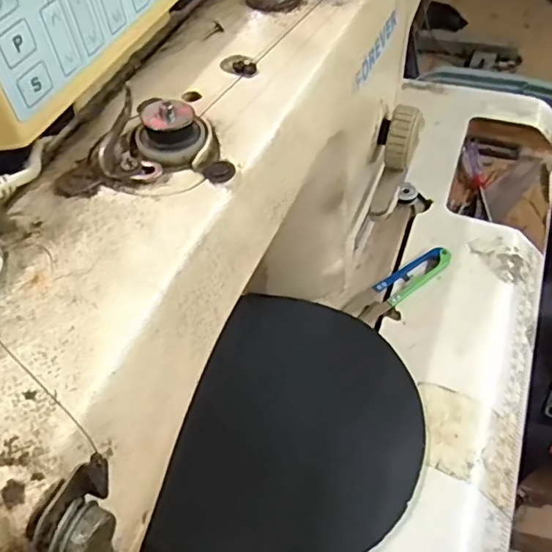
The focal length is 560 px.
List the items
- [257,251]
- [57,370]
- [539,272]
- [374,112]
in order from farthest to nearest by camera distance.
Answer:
[539,272] > [374,112] > [257,251] > [57,370]

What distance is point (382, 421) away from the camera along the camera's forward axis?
1.223 feet

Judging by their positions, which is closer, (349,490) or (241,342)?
(349,490)

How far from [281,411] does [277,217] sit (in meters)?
0.17

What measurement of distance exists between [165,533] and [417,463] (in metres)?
0.16

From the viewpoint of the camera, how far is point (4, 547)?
140 millimetres

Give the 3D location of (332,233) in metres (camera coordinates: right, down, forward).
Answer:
(0.040, -0.030, 0.395)

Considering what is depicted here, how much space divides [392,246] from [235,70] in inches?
10.50

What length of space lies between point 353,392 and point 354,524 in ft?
0.28

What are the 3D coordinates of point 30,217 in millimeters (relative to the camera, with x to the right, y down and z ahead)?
(-88, -21, 201)

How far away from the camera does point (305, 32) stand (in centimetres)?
28.1

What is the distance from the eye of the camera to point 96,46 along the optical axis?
9.24 inches

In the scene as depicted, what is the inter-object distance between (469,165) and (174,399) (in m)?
0.46

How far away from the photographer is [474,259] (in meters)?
0.47

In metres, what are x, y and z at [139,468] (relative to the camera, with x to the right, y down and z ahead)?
(-0.045, 0.064, 0.186)

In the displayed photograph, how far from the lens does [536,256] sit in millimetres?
487

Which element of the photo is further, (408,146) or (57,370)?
(408,146)

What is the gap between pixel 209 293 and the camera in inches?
8.13

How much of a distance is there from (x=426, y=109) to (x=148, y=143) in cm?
44.7

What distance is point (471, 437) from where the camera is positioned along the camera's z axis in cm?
37.3

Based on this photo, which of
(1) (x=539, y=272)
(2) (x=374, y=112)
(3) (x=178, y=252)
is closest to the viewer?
(3) (x=178, y=252)

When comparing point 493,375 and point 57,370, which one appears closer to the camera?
point 57,370

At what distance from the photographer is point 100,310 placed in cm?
17.6
